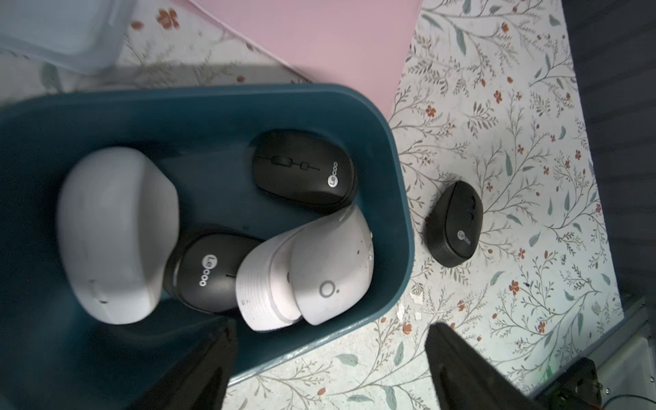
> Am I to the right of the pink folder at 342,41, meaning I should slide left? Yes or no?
no
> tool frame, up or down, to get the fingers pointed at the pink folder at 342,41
up
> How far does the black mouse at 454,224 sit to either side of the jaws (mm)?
135 millimetres to the right
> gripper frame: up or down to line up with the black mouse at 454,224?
down
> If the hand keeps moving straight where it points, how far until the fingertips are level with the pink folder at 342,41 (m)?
0.224 metres
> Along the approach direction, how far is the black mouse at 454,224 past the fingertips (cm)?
14.6 centimetres
